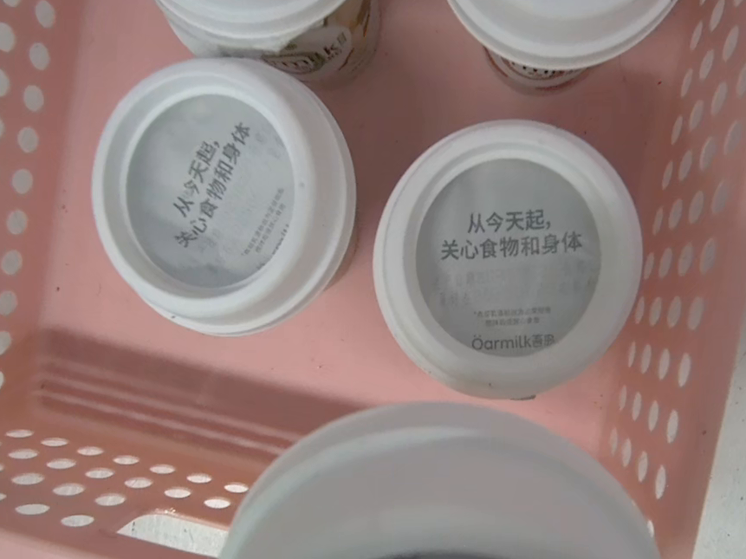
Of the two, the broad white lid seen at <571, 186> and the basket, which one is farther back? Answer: the basket
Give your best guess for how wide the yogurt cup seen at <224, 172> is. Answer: 2.9 in
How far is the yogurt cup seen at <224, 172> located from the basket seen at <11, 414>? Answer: 6.1 in
